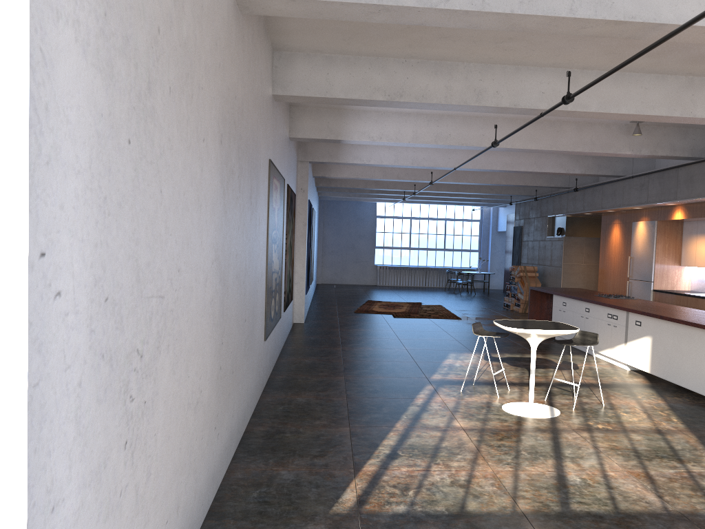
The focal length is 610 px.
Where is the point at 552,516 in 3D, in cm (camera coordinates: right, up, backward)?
(116, -158, -405)

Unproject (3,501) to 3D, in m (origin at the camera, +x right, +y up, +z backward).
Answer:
(-0.93, -0.55, -1.51)

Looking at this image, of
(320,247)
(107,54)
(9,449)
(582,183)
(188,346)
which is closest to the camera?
(9,449)

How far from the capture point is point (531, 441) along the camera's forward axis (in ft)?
18.4

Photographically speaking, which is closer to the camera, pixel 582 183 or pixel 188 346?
pixel 188 346

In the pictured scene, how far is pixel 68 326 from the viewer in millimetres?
1727

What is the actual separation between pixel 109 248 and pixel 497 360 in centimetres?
819

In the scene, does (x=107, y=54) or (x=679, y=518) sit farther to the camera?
(x=679, y=518)

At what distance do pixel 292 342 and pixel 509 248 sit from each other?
15.3m

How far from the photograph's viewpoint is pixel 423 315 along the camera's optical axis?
607 inches

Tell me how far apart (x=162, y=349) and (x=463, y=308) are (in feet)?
50.4

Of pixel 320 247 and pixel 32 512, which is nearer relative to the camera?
pixel 32 512

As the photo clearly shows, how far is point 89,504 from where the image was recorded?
1.92 metres

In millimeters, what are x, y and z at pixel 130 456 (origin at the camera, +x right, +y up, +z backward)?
(-943, -679, -2319)

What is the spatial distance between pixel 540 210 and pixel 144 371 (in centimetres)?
1656

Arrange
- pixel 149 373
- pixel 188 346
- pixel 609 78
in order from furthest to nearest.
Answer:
1. pixel 609 78
2. pixel 188 346
3. pixel 149 373

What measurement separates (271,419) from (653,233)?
951cm

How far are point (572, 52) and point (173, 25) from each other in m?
5.29

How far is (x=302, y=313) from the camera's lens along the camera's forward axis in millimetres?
13204

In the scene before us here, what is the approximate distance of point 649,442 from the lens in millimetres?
5704

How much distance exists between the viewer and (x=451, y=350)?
34.2 feet

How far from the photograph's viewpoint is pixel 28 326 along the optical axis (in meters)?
1.50

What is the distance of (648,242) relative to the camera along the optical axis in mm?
12557
